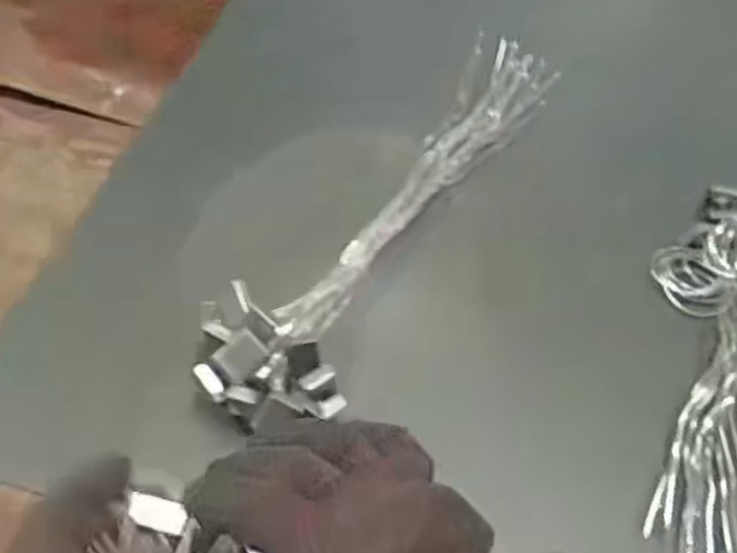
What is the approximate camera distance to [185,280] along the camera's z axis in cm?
73.4

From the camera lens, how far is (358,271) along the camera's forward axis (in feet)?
2.33

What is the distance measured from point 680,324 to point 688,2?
717mm

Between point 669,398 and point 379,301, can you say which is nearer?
point 669,398

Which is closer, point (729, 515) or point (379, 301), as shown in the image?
point (729, 515)

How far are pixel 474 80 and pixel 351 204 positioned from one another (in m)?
0.20

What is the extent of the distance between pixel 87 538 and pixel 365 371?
390 mm

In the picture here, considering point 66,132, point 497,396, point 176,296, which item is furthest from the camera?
point 66,132

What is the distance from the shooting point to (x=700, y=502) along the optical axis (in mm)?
578

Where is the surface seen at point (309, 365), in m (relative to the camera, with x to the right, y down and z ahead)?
(-0.044, 0.067, 0.585)

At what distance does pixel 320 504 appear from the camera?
11.96 inches

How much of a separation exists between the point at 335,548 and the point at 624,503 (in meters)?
0.37

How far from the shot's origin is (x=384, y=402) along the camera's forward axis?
67.0cm

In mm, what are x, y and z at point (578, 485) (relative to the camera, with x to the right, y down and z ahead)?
(166, 165, 612)

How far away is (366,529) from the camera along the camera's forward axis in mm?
298

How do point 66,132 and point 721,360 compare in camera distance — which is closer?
point 721,360

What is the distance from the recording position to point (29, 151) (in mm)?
1547

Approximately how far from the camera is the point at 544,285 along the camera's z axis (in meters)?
0.69

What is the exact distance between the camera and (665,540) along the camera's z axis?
1.876ft

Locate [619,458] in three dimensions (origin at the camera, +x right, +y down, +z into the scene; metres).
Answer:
(0.196, 0.142, 0.605)

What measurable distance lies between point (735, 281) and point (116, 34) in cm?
174.5

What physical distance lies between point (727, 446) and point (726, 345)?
8.9 centimetres

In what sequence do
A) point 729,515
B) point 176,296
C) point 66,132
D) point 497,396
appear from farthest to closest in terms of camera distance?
point 66,132 → point 176,296 → point 497,396 → point 729,515
